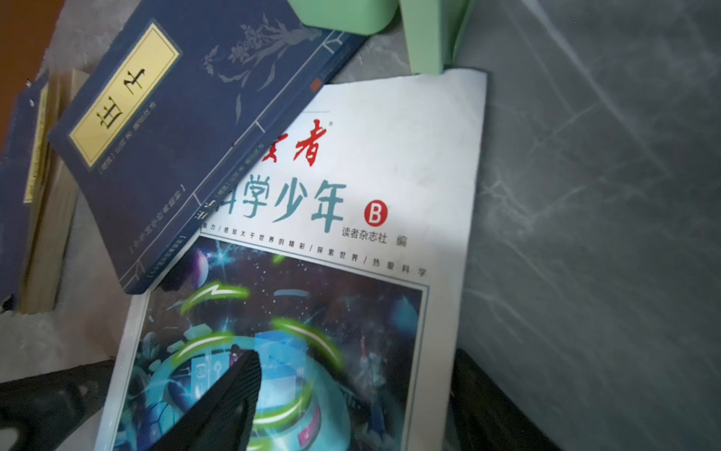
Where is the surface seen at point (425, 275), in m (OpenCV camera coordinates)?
(0.030, 0.021, 0.102)

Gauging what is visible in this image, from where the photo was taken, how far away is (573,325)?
3.43 inches

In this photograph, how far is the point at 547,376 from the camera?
8.8cm

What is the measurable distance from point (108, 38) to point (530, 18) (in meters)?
0.326

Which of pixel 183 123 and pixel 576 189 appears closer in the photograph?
pixel 576 189

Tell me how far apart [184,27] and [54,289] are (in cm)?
21.1

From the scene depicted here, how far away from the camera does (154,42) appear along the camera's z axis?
16.0 centimetres

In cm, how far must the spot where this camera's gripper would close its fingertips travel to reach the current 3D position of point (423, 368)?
2.9

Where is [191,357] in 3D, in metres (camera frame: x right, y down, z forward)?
(-0.086, 0.070, 0.136)

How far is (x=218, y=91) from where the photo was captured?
0.458ft

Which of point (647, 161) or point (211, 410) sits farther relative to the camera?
point (647, 161)

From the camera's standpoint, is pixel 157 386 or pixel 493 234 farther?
pixel 157 386

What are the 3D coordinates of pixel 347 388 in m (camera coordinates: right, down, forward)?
(-0.002, 0.067, 0.106)

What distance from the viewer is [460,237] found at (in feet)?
0.326

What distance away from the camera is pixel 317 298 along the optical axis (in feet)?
0.379

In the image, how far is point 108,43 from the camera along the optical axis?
0.743 ft

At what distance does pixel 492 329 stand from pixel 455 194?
0.164 feet

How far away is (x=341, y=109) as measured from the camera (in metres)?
0.125

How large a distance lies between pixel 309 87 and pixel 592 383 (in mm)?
155

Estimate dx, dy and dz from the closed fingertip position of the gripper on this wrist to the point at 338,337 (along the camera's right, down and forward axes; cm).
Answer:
(-0.5, -0.2, 1.6)

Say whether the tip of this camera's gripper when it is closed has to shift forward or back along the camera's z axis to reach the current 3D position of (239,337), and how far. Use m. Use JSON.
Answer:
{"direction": "forward", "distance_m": 0.033}

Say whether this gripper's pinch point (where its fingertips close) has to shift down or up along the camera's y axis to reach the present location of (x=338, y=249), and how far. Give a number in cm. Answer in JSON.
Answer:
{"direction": "up", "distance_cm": 3.7}

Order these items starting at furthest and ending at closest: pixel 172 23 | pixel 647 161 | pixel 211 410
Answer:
1. pixel 172 23
2. pixel 647 161
3. pixel 211 410

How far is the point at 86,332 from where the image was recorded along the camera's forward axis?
17.9 centimetres

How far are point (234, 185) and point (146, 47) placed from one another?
0.110 metres

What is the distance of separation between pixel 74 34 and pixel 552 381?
44.7cm

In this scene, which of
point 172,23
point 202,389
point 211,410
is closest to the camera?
point 211,410
